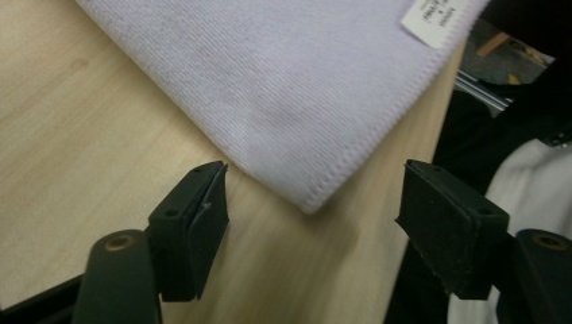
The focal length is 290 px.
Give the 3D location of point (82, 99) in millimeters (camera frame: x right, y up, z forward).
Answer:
(-80, 25, 114)

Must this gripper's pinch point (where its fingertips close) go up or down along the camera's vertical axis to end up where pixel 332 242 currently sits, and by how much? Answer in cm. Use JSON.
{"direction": "down", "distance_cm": 2.5}

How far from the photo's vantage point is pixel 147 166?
11.0 cm

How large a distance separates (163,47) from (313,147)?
0.230 feet

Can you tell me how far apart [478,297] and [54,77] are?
0.518 ft

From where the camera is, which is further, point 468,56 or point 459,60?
point 468,56

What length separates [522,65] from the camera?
1339mm

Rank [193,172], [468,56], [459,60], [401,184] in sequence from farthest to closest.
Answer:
1. [468,56]
2. [459,60]
3. [401,184]
4. [193,172]

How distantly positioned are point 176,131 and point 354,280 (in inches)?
3.62

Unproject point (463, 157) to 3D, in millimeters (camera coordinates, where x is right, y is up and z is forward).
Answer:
(141, 4, 233)

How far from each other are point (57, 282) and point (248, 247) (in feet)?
0.199

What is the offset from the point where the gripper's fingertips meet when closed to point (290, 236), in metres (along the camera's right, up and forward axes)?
(-0.008, -0.022, 0.001)

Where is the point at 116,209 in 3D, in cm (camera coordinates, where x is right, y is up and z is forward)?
(-6.0, -1.7, 10.2)

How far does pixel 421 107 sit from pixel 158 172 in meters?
0.133

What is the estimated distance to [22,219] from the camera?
0.311 ft

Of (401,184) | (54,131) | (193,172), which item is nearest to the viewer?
(193,172)

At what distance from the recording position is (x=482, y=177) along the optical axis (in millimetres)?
227

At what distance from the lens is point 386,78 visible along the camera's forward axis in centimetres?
12.2

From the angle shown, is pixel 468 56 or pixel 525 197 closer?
pixel 525 197

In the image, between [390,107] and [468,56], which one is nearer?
[390,107]

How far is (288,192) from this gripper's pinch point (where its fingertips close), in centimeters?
1.0

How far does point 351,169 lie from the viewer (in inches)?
4.32

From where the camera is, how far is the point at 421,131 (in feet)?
0.491

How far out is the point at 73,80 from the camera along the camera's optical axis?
11.6cm

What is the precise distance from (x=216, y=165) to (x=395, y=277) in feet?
0.283

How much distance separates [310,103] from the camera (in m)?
0.113

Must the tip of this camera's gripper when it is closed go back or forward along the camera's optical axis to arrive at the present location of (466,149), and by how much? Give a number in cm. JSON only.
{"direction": "forward", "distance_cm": 12.2}
